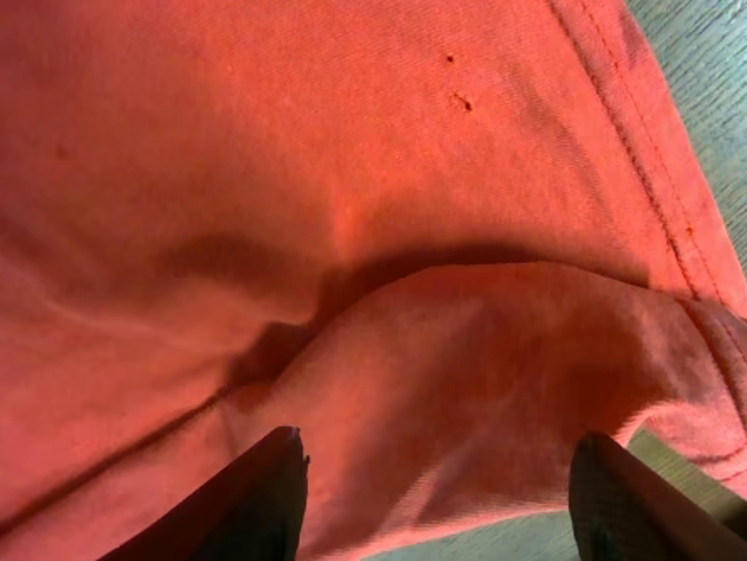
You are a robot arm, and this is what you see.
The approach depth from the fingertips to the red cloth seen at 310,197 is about 7.2 centimetres.
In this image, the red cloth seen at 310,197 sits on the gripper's left.
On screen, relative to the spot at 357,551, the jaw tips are higher.
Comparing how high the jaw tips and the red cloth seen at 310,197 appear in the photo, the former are lower.
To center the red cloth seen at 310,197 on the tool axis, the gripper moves 3.6 centimetres to the left and 2.3 centimetres up.
